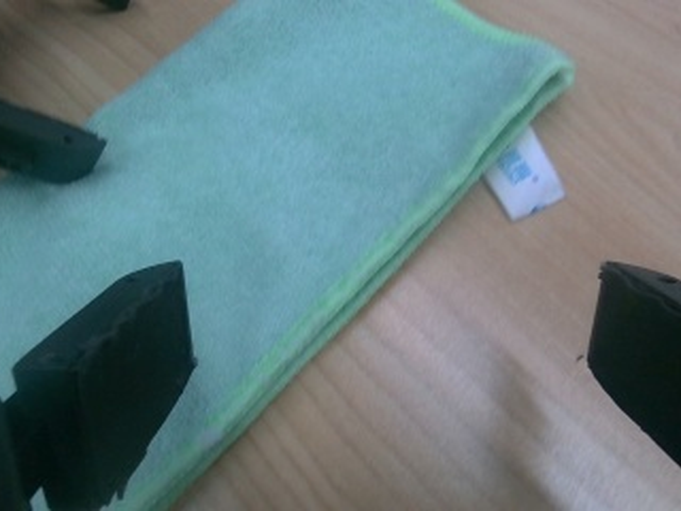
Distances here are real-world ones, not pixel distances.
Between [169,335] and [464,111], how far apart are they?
121mm

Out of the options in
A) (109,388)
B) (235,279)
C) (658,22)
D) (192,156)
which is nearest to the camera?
(109,388)

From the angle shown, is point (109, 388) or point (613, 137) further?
point (613, 137)

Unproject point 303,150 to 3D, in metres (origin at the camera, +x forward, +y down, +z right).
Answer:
(0.156, -0.035, -0.012)

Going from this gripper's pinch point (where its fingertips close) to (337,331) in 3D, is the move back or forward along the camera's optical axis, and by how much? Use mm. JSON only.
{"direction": "forward", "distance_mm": 22}

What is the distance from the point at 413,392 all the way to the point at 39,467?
3.52 inches

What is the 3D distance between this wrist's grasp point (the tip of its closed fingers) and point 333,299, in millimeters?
25

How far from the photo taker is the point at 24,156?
0.145m

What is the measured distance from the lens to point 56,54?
7.80 inches

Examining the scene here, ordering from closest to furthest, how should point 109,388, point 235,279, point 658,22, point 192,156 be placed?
point 109,388, point 235,279, point 192,156, point 658,22

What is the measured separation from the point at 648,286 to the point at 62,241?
155 mm

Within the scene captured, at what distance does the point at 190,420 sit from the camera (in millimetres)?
122

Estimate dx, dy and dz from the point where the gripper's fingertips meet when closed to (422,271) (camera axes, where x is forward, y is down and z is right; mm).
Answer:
(29, -2, 14)

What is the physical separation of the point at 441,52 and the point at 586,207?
0.076 m

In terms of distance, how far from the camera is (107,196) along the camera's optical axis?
153mm

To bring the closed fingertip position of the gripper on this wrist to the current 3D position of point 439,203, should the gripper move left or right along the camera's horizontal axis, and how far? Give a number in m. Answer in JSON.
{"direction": "right", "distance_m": 0.020}

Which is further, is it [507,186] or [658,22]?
[658,22]

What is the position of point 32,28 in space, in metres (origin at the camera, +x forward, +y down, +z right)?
(0.207, -0.101, -0.137)

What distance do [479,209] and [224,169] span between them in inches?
3.36

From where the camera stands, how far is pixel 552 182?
5.90 inches

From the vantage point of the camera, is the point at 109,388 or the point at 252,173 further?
the point at 252,173

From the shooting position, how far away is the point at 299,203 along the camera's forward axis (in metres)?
0.148

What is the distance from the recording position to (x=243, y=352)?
0.423 feet

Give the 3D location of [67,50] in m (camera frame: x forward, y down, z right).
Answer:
(0.199, -0.088, -0.117)

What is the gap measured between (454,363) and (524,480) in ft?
0.109

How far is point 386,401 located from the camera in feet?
0.414

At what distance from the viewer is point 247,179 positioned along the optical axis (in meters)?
0.153
